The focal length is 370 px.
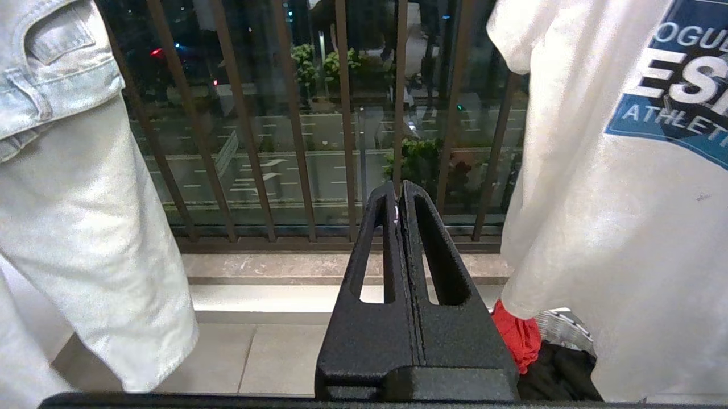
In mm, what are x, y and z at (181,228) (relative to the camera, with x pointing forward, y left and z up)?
(1146, 561, -61)

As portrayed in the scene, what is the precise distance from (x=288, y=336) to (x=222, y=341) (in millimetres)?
215

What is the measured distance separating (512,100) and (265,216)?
29.03 inches

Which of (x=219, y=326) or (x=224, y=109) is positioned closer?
(x=224, y=109)

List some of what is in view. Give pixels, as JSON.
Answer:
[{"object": "garment", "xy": [596, 199]}]

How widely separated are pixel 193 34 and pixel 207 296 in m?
0.77

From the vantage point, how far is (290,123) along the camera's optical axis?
0.93 m

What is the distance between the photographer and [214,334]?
123.4 cm

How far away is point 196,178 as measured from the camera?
104.2 centimetres

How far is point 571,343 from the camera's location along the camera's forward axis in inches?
34.14

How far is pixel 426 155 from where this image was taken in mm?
982

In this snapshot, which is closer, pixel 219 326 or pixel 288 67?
pixel 288 67

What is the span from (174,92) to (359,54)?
45.1cm

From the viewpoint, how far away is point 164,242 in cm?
64.7

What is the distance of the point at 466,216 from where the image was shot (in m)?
1.12

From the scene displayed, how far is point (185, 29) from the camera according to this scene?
2.580 feet

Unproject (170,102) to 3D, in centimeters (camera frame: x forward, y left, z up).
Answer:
(89.6, 46.7, 25.8)
